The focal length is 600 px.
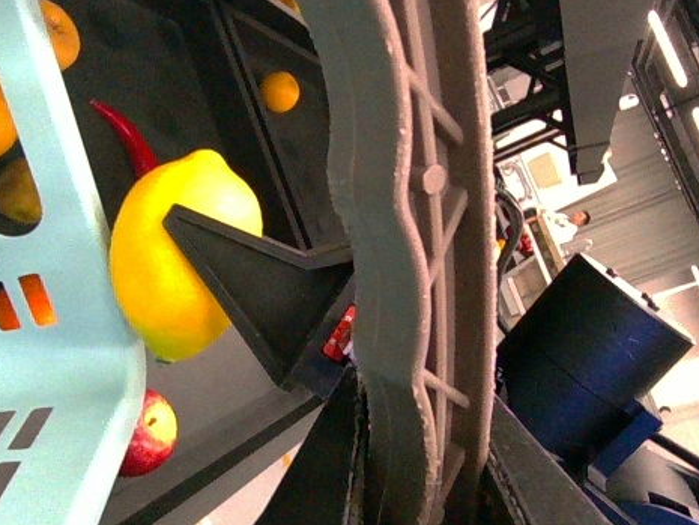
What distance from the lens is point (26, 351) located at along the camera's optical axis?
252mm

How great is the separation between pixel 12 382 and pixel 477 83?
0.829 feet

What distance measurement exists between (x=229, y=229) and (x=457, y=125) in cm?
14.0

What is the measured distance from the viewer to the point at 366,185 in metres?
0.068

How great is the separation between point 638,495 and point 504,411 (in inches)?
6.97

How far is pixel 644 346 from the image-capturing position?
22.1 centimetres

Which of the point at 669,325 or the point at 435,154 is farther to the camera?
the point at 669,325

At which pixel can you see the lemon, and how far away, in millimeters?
(181, 257), 211 millimeters

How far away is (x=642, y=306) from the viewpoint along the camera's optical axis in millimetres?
221

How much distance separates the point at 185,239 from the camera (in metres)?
0.206

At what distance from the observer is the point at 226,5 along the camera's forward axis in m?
1.025

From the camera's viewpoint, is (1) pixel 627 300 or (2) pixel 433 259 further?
(1) pixel 627 300

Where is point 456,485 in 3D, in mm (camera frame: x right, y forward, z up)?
(14, 77, -29)

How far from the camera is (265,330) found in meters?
0.203

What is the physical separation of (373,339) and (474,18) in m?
0.039

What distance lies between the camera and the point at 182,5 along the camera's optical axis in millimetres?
932

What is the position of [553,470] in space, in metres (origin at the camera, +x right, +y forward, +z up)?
(0.024, 0.069, -0.024)

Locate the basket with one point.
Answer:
(54, 387)

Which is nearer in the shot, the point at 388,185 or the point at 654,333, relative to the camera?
the point at 388,185
